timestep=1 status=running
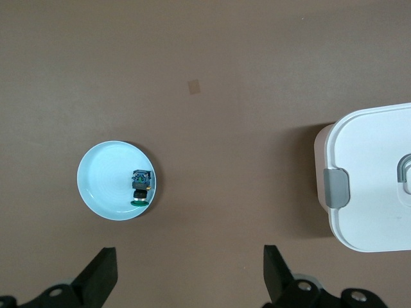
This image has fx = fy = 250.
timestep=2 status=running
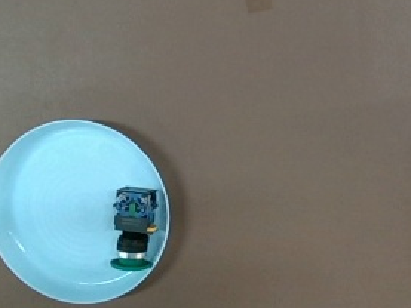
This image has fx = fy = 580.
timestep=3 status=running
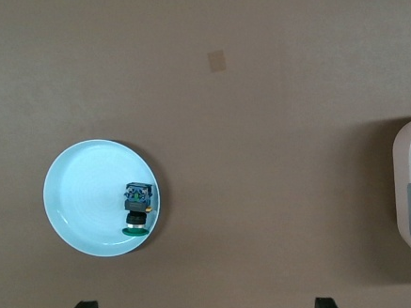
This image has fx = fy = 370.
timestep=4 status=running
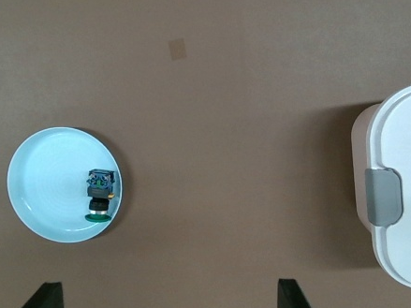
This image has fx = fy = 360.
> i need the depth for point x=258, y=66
54.0 centimeters.
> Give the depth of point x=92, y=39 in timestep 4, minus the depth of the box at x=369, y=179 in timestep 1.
15.7 centimeters.
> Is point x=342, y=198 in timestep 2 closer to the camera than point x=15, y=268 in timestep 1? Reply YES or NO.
YES.
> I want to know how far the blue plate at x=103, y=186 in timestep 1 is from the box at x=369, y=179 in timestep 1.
53.8 centimeters.
